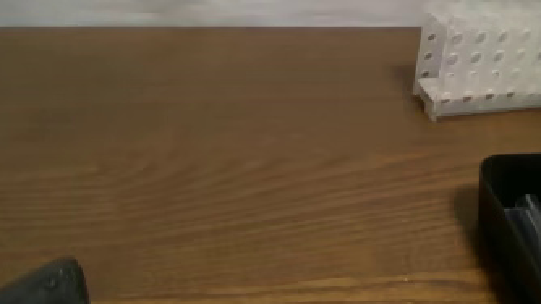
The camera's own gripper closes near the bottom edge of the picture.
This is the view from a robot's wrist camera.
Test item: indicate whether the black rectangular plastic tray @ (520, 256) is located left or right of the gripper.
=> right
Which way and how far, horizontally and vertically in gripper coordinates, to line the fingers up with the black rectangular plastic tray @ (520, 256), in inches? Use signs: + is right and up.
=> (3.9, -5.4)
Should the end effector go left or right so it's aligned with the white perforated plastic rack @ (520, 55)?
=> right
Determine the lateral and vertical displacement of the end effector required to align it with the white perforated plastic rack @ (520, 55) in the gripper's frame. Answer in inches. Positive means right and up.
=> (6.0, -3.9)
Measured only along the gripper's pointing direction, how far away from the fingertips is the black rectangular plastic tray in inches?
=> 6.3
